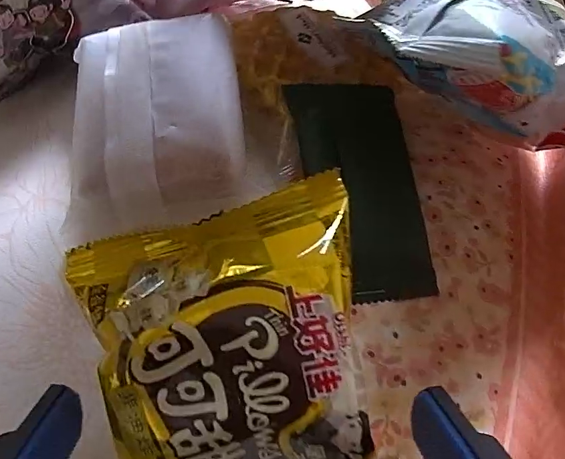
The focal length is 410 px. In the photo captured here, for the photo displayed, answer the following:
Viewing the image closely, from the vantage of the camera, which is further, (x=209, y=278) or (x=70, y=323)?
(x=70, y=323)

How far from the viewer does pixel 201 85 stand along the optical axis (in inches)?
5.84

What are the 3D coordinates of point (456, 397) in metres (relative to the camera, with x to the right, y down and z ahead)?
(0.066, 0.060, 0.134)

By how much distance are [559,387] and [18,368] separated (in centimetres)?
21.0

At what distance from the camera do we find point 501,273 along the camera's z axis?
0.529 feet

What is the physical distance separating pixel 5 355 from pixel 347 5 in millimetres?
282

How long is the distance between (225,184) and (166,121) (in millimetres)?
32

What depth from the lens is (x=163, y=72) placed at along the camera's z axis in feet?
0.480

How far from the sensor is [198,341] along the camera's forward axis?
0.297 ft

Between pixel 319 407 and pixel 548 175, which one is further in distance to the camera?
pixel 548 175

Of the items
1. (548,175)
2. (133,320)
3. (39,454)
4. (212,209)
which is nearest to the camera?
(39,454)

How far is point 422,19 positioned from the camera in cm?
13.0

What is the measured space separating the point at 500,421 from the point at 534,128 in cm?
11.2

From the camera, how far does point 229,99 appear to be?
5.95 inches

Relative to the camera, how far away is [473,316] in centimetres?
15.0

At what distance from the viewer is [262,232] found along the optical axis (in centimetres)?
10.8

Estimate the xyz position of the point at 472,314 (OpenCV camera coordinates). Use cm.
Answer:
(7.7, 3.2, 15.1)

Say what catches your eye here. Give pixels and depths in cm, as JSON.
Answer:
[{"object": "gold packet", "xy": [236, 389], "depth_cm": 8.9}]
